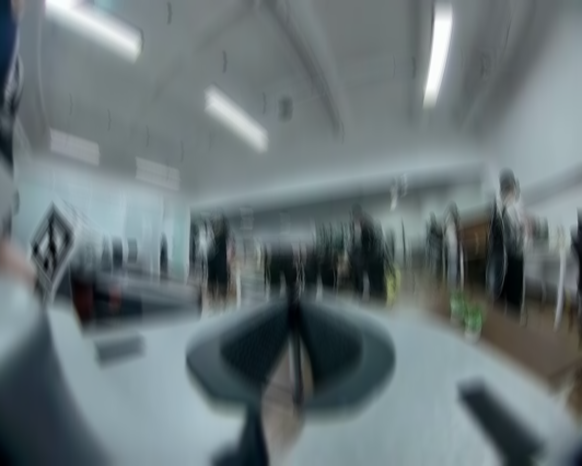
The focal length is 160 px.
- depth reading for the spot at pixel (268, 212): 5.3 meters.
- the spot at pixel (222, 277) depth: 3.0 meters.
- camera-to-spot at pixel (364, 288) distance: 2.1 meters.
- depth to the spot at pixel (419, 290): 2.9 meters.
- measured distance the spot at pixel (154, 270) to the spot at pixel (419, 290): 7.0 meters.
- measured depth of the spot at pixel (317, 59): 1.4 meters.
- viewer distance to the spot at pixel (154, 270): 4.3 meters.
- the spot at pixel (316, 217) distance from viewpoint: 5.1 meters.
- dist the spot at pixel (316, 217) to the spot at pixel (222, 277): 3.3 meters.
